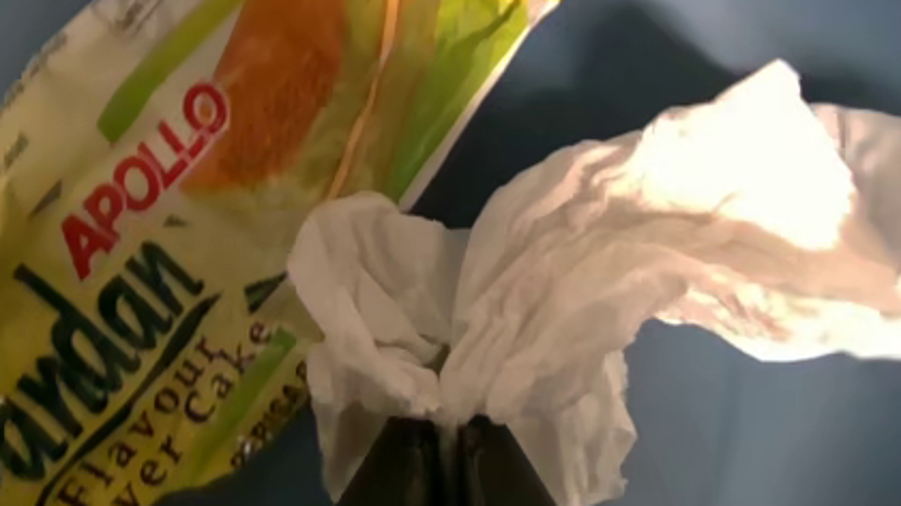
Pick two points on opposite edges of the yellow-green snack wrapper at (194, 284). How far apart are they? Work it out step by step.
Physical size ~ 5.2 cm
Edge pixels: (0, 108), (301, 381)
Apparent size = sqrt((301 - 0)**2 + (381 - 108)**2) = 406 px
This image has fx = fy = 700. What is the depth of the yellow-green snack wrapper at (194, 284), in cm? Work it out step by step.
Distance = focal length * physical size / apparent size = 700 * 5.2 / 406 = 9.0 cm
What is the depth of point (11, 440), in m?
0.086
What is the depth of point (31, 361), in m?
0.087
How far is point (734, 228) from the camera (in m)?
0.098
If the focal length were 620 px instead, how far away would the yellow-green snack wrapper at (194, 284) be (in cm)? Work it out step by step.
Distance = focal length * physical size / apparent size = 620 * 5.2 / 406 = 7.9 cm
